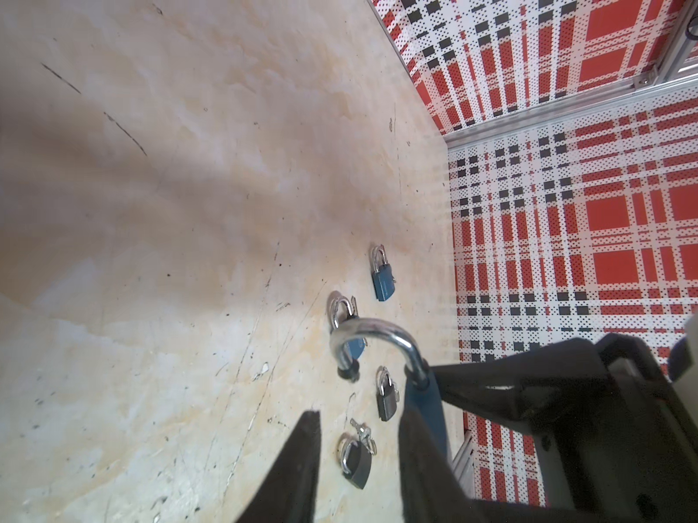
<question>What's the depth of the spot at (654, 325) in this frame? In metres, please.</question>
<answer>0.583</answer>
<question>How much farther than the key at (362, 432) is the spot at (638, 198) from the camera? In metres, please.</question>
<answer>0.301</answer>
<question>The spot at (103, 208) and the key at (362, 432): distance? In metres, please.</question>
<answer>0.291</answer>
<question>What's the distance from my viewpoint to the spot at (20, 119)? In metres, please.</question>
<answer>0.125</answer>
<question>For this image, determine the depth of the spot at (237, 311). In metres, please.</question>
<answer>0.202</answer>
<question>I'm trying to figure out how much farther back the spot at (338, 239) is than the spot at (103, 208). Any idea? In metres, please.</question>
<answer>0.167</answer>
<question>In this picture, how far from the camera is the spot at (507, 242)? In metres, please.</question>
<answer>0.748</answer>
